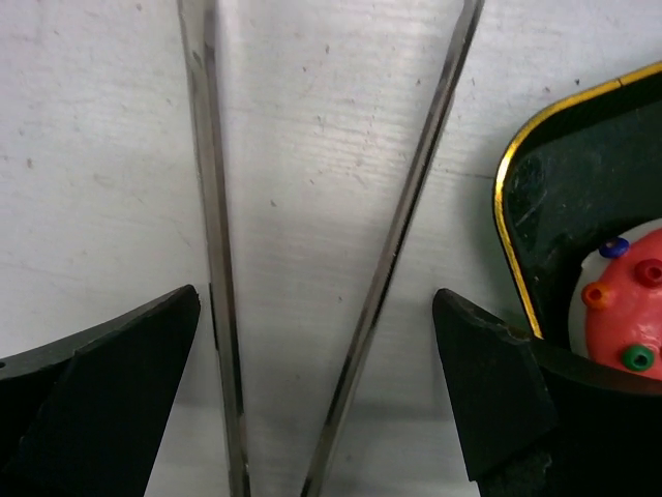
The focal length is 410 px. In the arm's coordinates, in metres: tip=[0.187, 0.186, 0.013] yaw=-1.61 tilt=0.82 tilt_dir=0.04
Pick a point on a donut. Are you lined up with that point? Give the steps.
Donut: at (631, 312)
Where the gripper would land if lowered straight down: (315, 298)
Error right in the image ≈ 0.095 m
Error up in the image ≈ 0.004 m
Image right, in the arm's axes = (cos(yaw), sin(yaw)) = (cos(-1.61), sin(-1.61)) = (-0.039, -0.999)
Image up, in the arm's axes = (-sin(yaw), cos(yaw)) = (0.999, -0.039)
Move = error right × image right + error up × image up = 0.095 × (-0.039, -0.999) + 0.004 × (0.999, -0.039) = (0.000, -0.095) m
New position = tip + move = (0.187, 0.186) + (0.000, -0.095) = (0.187, 0.091) m
Length of the move = √(0.000² + (-0.095)²) = 0.095 m
Lined up (within 0.02 m)? 0.095 ≥ 0.02, so no
